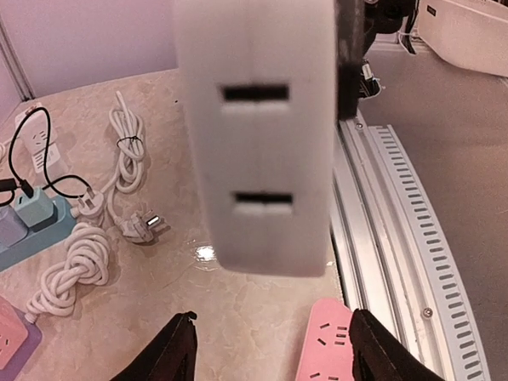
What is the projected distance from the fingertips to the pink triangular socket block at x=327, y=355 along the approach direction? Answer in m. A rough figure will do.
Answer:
0.06 m
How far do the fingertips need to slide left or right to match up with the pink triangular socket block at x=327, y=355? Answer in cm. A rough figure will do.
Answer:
4 cm to the right
